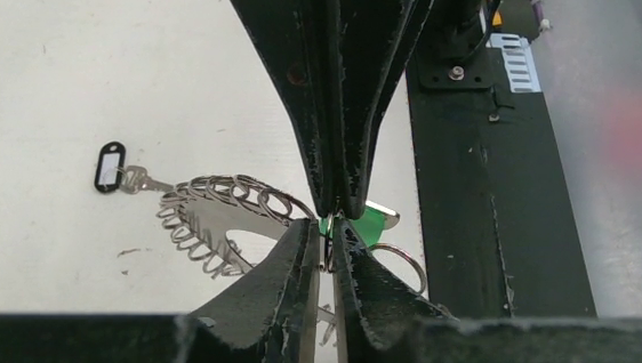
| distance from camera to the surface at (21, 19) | 0.489 meters |
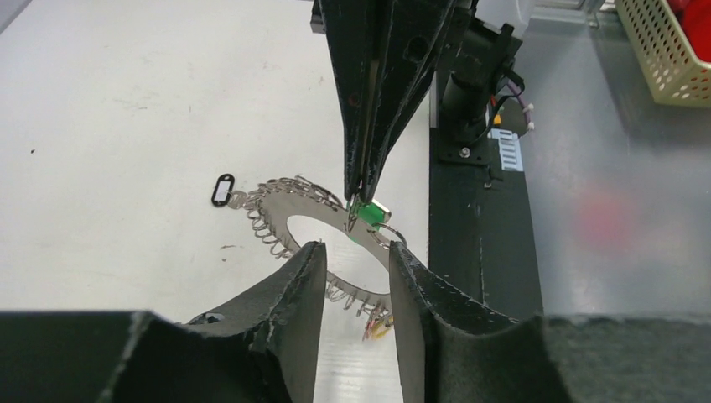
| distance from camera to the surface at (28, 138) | 0.487 meters |
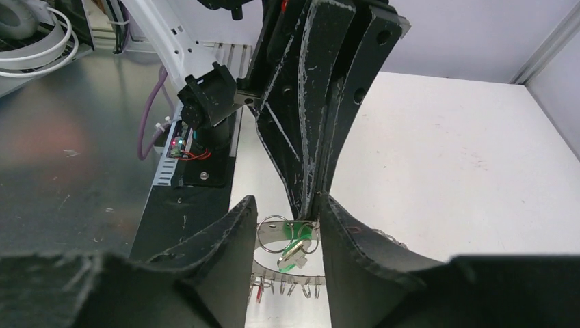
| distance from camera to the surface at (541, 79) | 0.715 meters |
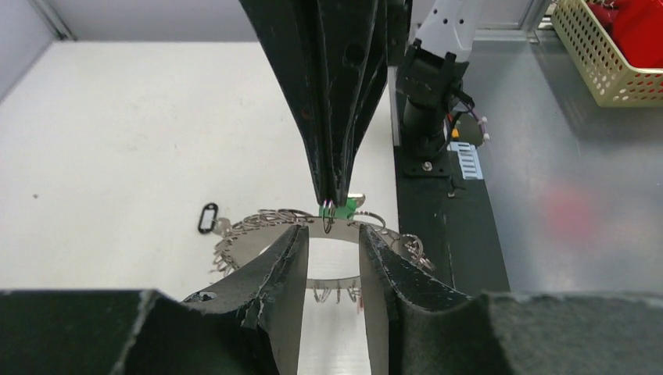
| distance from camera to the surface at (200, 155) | 0.524 meters |
